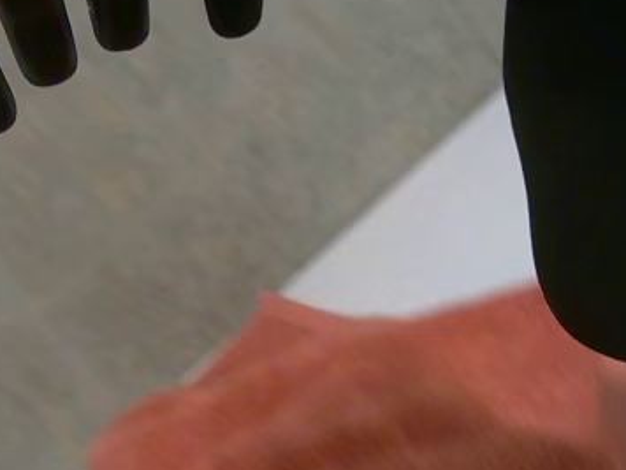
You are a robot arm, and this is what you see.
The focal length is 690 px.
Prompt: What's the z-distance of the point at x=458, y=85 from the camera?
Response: The point at x=458, y=85 sits about 58.1 cm away.

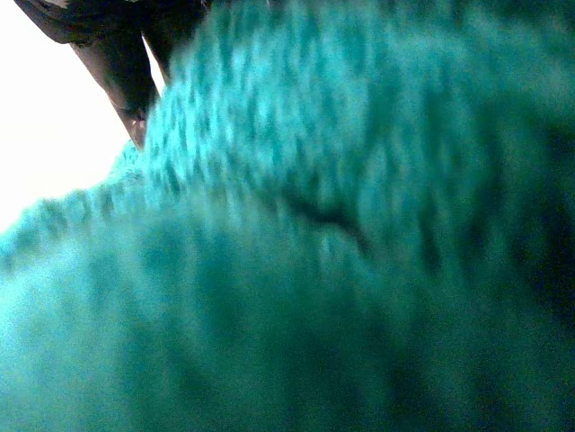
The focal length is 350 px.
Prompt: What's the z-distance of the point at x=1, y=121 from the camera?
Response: The point at x=1, y=121 sits about 72.0 cm away.

